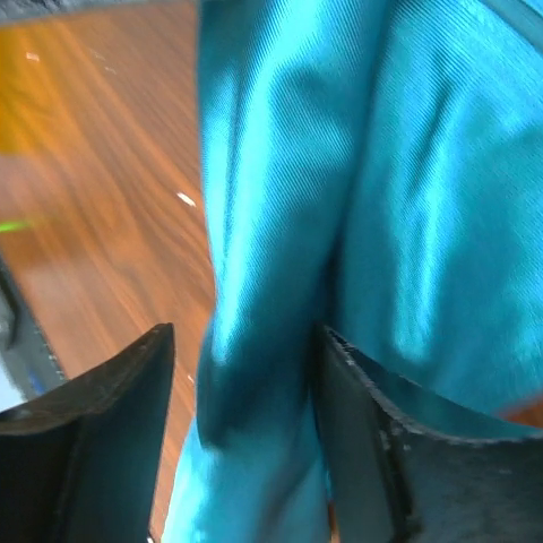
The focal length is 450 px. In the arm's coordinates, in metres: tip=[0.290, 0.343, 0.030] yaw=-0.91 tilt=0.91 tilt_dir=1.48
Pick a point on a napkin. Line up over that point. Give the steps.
Napkin: at (417, 170)
Spot straight below the gripper: (241, 332)
Error right in the image ≈ 0.047 m
Error up in the image ≈ 0.054 m
Image right, in the arm's axes = (cos(yaw), sin(yaw)) = (cos(-0.91), sin(-0.91)) = (0.614, -0.790)
Image up, in the arm's axes = (-sin(yaw), cos(yaw)) = (0.790, 0.614)
Move = error right * image right + error up * image up = 0.047 * (0.614, -0.790) + 0.054 * (0.790, 0.614) = (0.072, -0.004) m
New position = tip + move = (0.290, 0.343) + (0.072, -0.004) = (0.362, 0.339) m
Length of the move = sqrt(0.072^2 + (-0.004)^2) = 0.072 m
Lined up before the move (within 0.02 m)? 0.072 >= 0.02, so no
